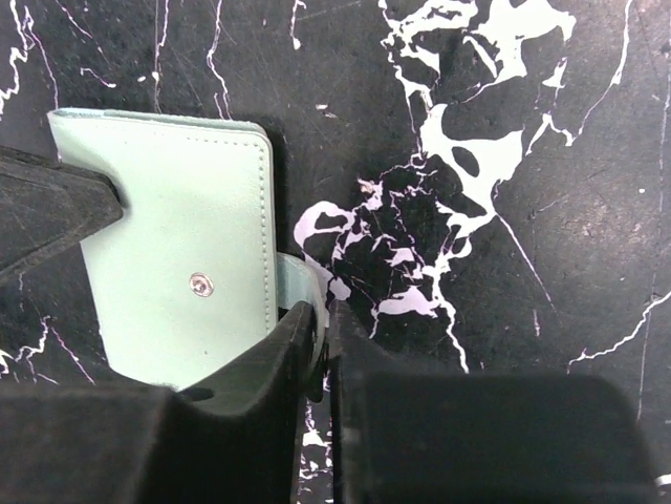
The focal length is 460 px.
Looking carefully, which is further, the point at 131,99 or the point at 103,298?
the point at 103,298

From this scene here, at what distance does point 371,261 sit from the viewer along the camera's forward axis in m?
0.146

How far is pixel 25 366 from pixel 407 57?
0.787ft

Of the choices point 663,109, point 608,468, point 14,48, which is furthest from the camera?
point 14,48

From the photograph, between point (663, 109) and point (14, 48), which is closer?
point (663, 109)

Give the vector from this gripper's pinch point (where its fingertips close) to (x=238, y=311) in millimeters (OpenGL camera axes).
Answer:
(-28, -1, -10)

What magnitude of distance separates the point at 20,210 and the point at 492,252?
138 mm

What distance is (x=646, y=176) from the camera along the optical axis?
11.2cm

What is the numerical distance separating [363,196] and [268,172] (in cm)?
2.9

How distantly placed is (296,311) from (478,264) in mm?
56

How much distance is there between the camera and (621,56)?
0.338 feet

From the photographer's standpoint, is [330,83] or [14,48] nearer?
[330,83]

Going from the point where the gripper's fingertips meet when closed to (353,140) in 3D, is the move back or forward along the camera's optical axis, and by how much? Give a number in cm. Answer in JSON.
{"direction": "back", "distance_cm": 1.8}

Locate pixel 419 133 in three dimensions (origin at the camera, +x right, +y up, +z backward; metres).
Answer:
(0.023, 0.032, -0.124)

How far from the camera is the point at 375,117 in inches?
4.96

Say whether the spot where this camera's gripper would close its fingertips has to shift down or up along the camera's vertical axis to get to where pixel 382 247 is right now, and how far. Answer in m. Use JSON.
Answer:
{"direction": "up", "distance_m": 0.021}

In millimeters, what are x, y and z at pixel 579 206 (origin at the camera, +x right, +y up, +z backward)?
(65, 12, -120)

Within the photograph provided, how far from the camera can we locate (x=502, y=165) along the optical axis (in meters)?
0.121

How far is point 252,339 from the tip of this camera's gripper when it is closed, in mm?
30

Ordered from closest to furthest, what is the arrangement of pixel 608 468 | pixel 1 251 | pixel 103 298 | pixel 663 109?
pixel 608 468 < pixel 663 109 < pixel 1 251 < pixel 103 298

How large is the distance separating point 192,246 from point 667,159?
138 mm

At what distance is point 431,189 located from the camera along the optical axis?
13.0 centimetres

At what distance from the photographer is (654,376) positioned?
0.134 metres

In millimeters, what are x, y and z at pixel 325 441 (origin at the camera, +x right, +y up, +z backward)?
(-4, -80, -191)

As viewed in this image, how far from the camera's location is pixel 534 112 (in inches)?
4.47

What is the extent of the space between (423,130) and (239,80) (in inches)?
2.18

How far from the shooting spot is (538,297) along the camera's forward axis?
134mm
